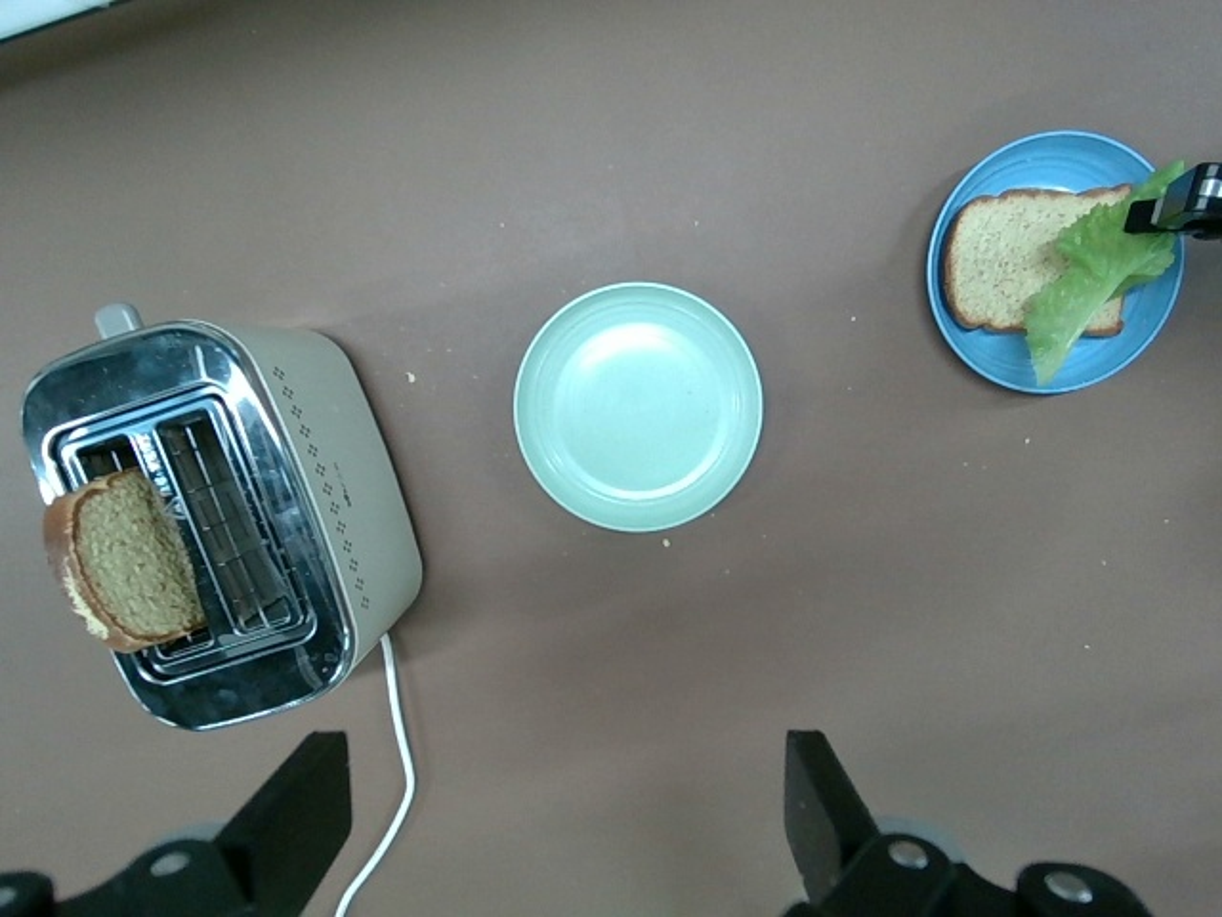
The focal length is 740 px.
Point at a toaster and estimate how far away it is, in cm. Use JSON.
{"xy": [354, 516], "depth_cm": 50.5}
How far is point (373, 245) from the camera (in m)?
0.597
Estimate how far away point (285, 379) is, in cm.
46.9
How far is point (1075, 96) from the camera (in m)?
0.574
